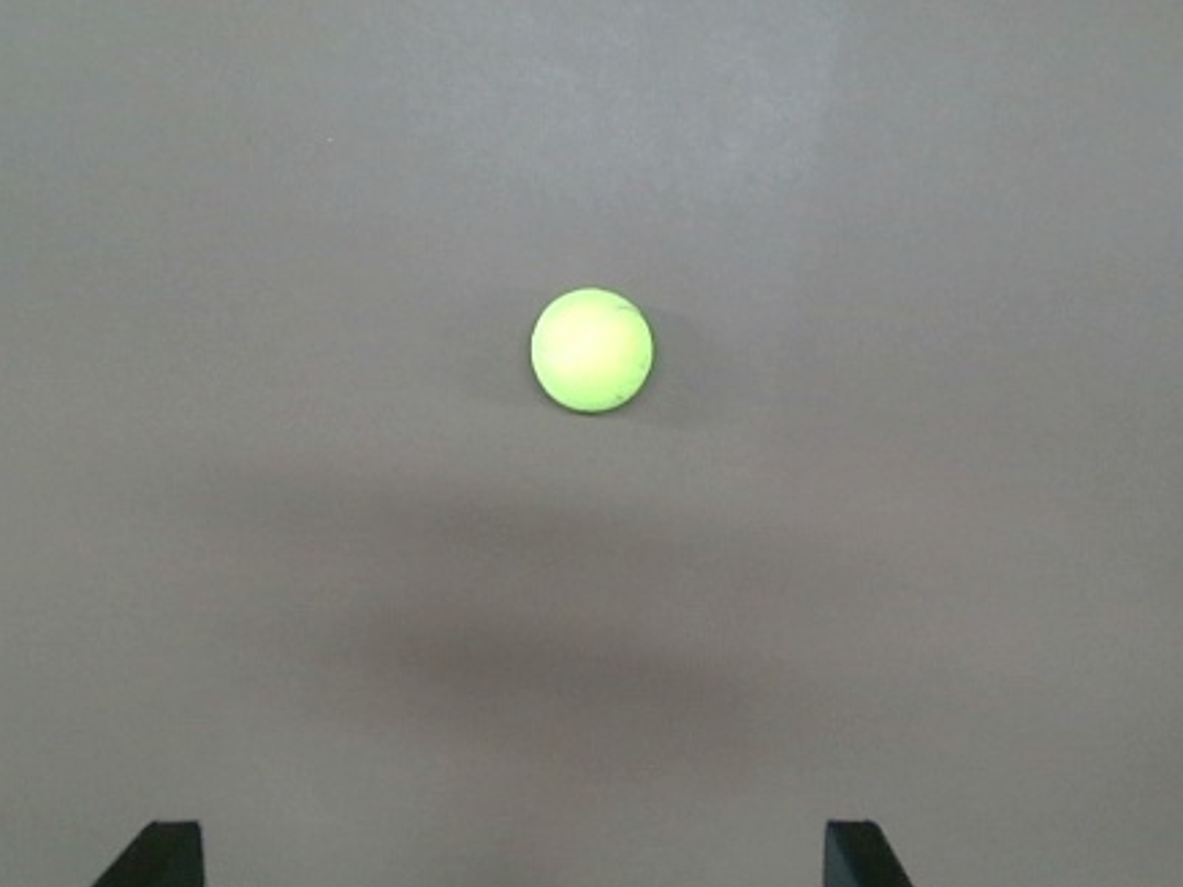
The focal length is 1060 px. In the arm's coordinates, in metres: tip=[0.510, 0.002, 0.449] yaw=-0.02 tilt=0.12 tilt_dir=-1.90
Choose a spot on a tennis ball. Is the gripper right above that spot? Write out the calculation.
Tennis ball: at (590, 334)
Where the gripper would land: (591, 403)
Error right in the image: about -0.001 m
Error up in the image: about 0.038 m
Image right, in the arm's axes = (cos(yaw), sin(yaw)) = (cos(-0.02), sin(-0.02)) = (1.000, -0.020)
Image up, in the arm's axes = (-sin(yaw), cos(yaw)) = (0.020, 1.000)
Move = error right * image right + error up * image up = -0.001 * (1.000, -0.020) + 0.038 * (0.020, 1.000) = (0.000, 0.038) m
Target = tip + move = (0.510, 0.002) + (0.000, 0.038) = (0.510, 0.040) m
Length of the move = sqrt(0.000^2 + 0.038^2) = 0.038 m
Lined up (within 0.02 m)? 0.038 >= 0.02, so no
